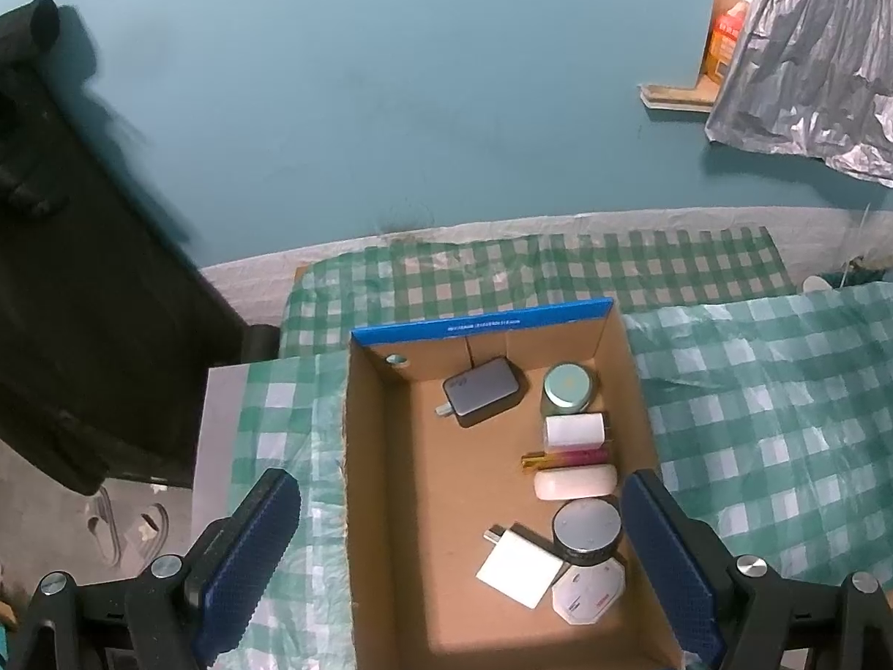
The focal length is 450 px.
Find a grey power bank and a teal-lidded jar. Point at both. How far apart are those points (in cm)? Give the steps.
Grey power bank: pixel (484, 400), depth ≈ 40.4 cm
Teal-lidded jar: pixel (569, 387), depth ≈ 37.4 cm
Offset in the image plane ≈ 7.3 cm
Depth offset = 40.4 - 37.4 = 3.0 cm
Total distance = sqrt(offset in the image plane^2 + depth offset^2) = sqrt(7.3^2 + 3.0^2) = 7.9 cm
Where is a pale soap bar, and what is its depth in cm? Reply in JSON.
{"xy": [574, 484], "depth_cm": 35.3}
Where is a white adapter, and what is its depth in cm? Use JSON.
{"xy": [521, 567], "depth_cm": 33.9}
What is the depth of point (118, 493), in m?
1.158
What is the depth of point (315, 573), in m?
0.380
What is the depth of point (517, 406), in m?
0.437
